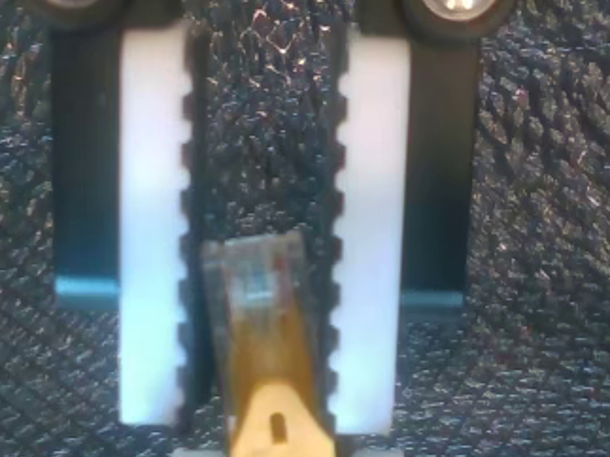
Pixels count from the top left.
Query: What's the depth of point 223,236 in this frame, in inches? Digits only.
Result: 18.3
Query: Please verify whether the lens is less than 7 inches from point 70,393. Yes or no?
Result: no
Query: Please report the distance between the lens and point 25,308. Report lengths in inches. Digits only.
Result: 18.1
